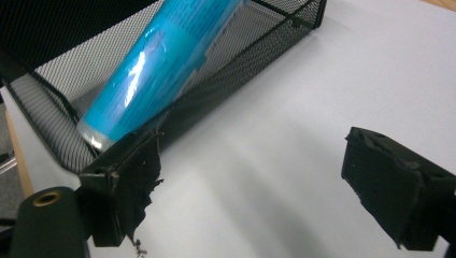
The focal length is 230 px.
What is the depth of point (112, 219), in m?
0.07
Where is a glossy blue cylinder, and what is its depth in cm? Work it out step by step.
Position in the image: (161, 65)
Edge pixels: (131, 47), (183, 84)
Span in the image = sqrt((183 - 131)^2 + (84 - 47)^2) = 64 px
Actual span ≈ 5.1 cm
Distance = focal length * actual span / span in the image = 230 * 5.1 / 64 = 18.3 cm
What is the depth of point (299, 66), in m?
0.28
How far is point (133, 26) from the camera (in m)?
0.36
